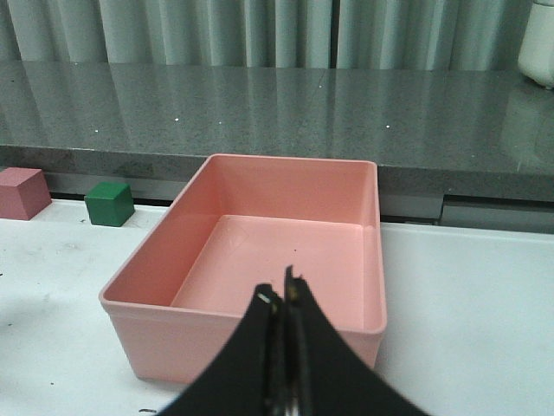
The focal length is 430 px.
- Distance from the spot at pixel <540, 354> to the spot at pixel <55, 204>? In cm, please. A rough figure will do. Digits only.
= 70
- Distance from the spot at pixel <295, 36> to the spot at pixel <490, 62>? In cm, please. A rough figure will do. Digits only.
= 50
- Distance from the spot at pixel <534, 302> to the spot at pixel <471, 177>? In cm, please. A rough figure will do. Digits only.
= 18
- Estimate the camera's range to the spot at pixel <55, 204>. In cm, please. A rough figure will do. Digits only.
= 71
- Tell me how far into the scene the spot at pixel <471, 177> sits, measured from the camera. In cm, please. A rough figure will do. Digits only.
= 58
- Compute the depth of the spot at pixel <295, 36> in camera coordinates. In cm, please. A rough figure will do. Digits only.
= 116
